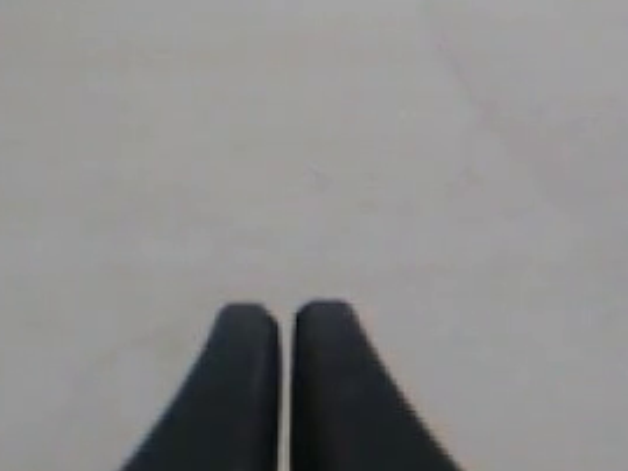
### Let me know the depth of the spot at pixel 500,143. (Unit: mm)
427mm

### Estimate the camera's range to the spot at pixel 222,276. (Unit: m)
0.38m

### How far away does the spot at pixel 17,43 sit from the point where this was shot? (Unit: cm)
47cm

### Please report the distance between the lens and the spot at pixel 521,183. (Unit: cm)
41cm

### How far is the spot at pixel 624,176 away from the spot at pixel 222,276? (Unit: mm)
149mm

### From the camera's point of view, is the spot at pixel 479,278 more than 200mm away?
Yes

